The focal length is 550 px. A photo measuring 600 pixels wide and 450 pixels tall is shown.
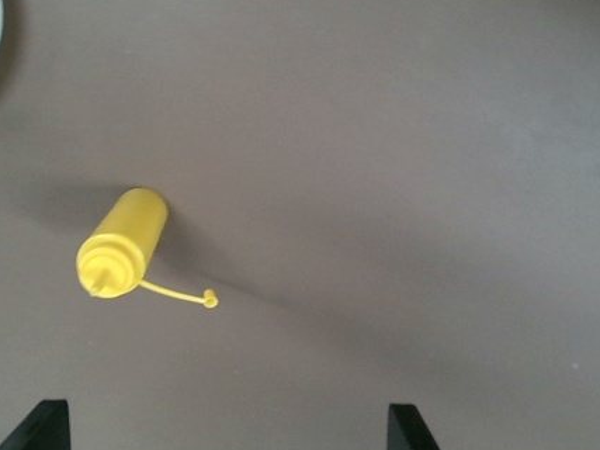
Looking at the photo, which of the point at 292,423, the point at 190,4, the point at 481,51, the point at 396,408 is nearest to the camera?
the point at 396,408

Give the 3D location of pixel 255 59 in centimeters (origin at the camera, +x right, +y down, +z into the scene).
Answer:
(-4.0, -14.5, 47.3)

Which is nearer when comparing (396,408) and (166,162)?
(396,408)

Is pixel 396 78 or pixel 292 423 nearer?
pixel 396 78

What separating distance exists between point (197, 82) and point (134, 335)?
0.262m

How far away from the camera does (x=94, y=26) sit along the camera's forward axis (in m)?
0.455

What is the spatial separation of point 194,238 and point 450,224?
247 millimetres

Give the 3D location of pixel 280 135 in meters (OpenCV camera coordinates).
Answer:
(-0.019, -0.081, 0.495)

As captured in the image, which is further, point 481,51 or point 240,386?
point 240,386

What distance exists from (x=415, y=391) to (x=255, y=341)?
0.181 meters

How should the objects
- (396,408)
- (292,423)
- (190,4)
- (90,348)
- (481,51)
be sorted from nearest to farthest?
(396,408), (190,4), (481,51), (90,348), (292,423)

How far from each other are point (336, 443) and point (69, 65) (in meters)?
0.472

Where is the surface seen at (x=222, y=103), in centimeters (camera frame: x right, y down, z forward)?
(-7.0, -10.9, 48.3)

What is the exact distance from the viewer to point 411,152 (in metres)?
0.509

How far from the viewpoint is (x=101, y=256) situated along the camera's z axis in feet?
1.195

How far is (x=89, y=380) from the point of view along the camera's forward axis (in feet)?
1.839

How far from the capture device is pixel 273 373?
57.1cm

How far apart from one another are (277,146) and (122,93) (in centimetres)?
14.6

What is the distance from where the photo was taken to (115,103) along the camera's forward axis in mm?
476

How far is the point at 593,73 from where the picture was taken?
50.0 centimetres

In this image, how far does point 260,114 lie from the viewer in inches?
19.21

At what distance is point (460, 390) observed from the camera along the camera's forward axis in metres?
0.593

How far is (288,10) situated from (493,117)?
20.9cm
